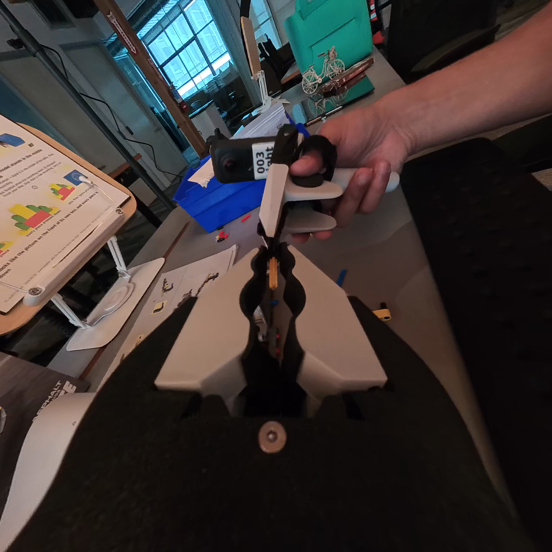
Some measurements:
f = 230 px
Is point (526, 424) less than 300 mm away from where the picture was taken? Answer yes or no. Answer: Yes
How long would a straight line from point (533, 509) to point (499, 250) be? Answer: 158 mm
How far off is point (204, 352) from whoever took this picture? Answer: 73 mm
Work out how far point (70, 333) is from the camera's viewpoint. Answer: 1600 mm
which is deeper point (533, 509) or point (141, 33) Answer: Point (141, 33)
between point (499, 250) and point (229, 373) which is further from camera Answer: Point (499, 250)
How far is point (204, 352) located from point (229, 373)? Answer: 12 mm
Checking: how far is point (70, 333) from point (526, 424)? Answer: 2165 mm
